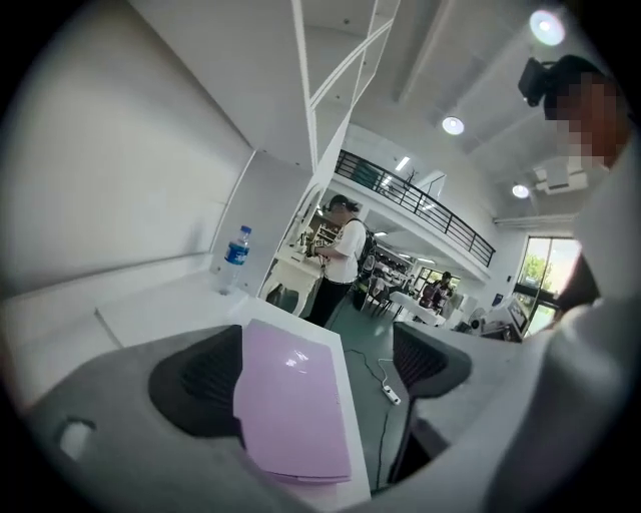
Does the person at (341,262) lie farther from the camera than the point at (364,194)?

no

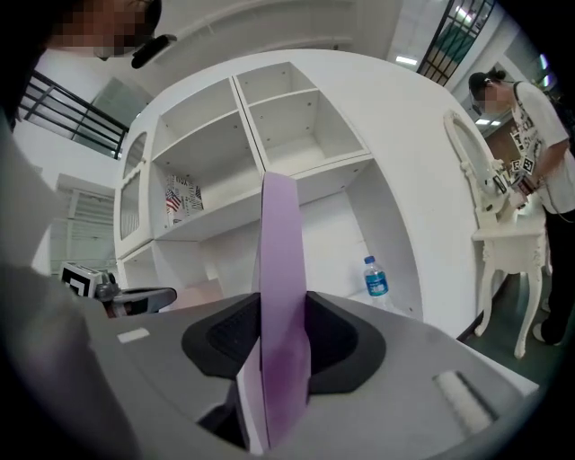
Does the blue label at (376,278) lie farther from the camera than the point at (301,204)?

no

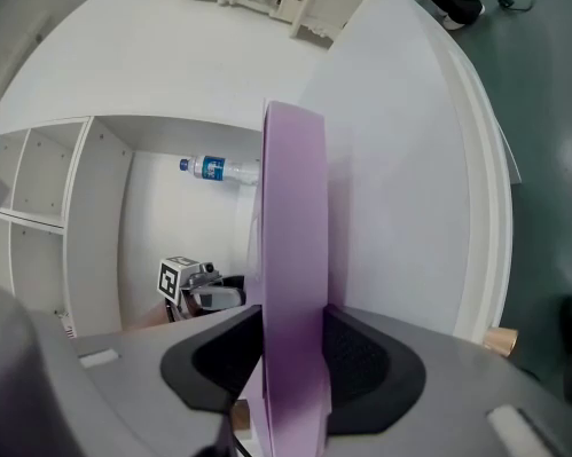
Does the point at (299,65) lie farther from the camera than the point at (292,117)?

yes

